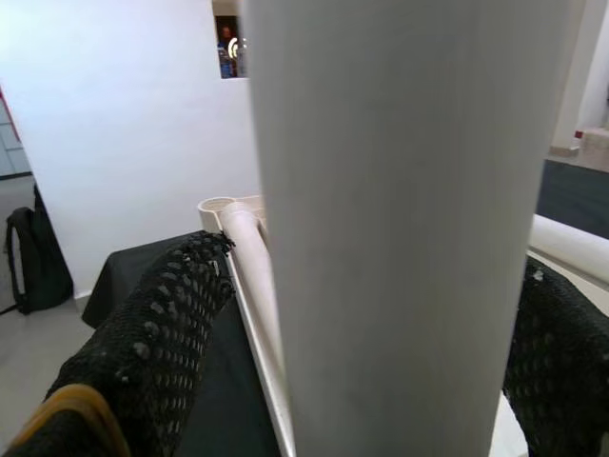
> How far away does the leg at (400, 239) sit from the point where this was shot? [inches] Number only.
2.2
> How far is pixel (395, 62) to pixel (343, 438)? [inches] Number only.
2.3
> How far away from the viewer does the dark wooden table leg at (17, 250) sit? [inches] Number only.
not in this picture
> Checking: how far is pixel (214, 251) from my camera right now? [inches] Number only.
3.6
